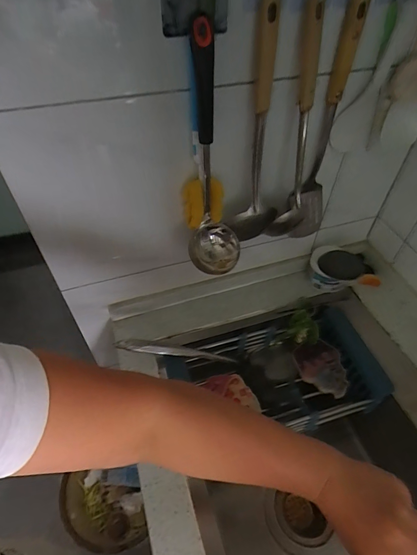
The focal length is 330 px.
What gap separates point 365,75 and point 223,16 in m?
0.228

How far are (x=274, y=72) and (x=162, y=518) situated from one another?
1.998ft

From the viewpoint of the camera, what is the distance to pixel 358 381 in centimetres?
62.1

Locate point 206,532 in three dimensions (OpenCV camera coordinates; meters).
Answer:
(-0.003, 0.492, 0.640)

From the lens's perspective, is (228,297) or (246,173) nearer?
(246,173)

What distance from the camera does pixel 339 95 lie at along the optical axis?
1.553ft

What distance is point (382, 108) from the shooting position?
51.4cm

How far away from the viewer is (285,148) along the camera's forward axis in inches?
20.39

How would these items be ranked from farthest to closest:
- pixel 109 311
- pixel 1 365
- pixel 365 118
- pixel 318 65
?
pixel 109 311, pixel 365 118, pixel 318 65, pixel 1 365

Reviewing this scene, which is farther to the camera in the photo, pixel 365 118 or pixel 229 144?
pixel 365 118

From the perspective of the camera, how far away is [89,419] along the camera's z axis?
0.235m

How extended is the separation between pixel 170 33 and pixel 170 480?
1.889 feet

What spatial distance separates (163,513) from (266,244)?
485 mm

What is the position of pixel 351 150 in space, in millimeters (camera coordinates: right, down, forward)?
(245, -218, 568)

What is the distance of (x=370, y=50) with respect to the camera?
1.439ft

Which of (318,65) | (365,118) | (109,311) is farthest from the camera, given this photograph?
(109,311)

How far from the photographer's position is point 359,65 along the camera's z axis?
447 millimetres

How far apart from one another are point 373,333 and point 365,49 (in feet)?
1.620

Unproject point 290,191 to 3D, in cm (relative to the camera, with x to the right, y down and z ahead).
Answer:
(14.6, -15.3, 59.1)

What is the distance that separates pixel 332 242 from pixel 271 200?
0.245 meters

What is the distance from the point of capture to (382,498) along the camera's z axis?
302mm

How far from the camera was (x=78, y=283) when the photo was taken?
58.3 cm

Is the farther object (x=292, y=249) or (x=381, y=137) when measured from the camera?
(x=292, y=249)
